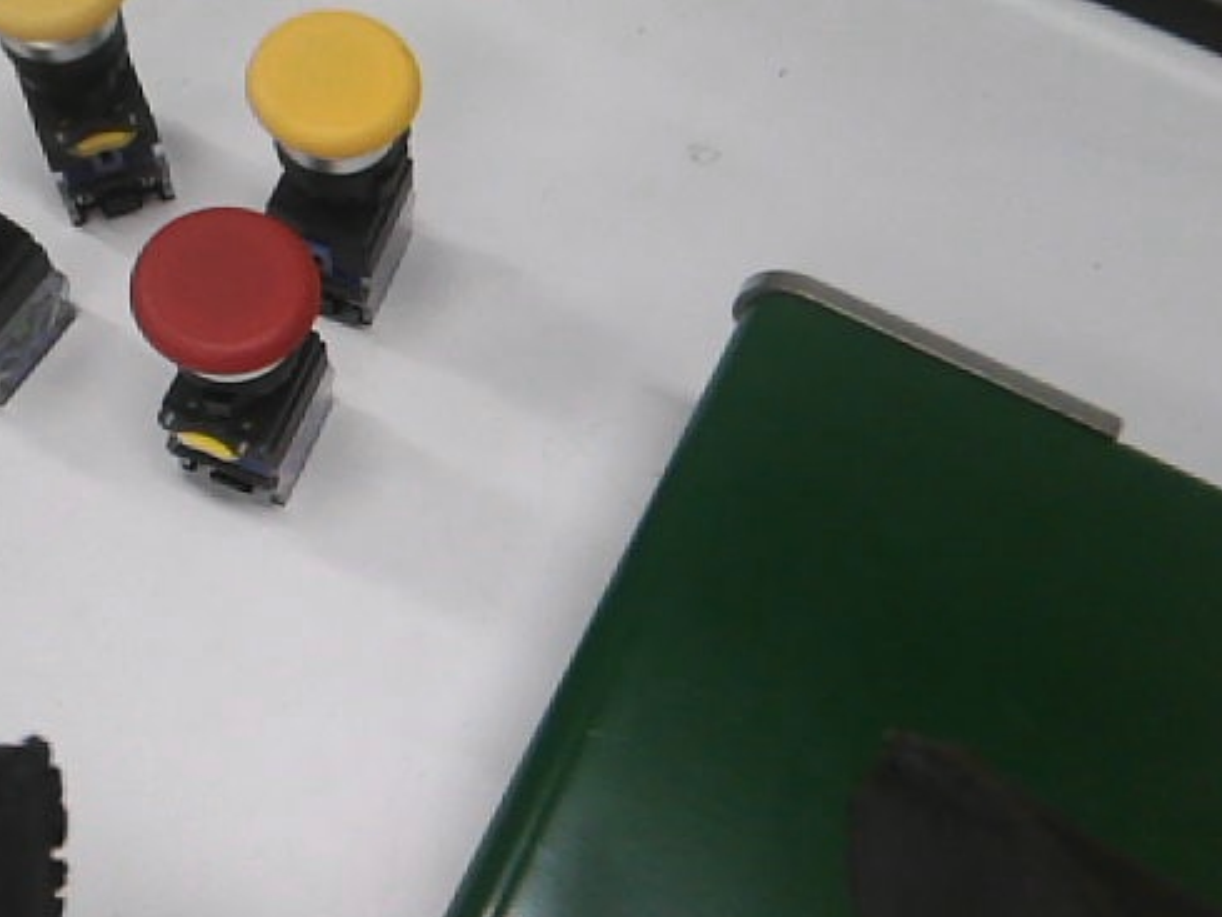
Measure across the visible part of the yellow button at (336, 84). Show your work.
Physical size ≈ 3.6 cm
Edges: (248, 84), (418, 84)
Size in the image = 418 − 248 = 170 px
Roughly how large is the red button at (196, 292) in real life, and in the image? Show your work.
Physical size ≈ 3.7 cm
Edges: (131, 292), (318, 292)
Size in the image = 318 − 131 = 187 px
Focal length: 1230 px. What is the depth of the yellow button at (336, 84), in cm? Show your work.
Depth = focal length × physical size / size in the image = 1230 × 3.6 / 170 = 26.0 cm
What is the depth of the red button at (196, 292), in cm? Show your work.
Depth = focal length × physical size / size in the image = 1230 × 3.7 / 187 = 24.3 cm
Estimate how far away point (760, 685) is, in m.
0.234
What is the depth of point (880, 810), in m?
0.114
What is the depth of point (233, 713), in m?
0.292
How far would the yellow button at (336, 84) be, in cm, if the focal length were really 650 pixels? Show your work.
Depth = focal length × physical size / size in the image = 650 × 3.6 / 170 = 13.8 cm
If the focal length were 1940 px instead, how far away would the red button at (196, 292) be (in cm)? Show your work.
Depth = focal length × physical size / size in the image = 1940 × 3.7 / 187 = 38.4 cm
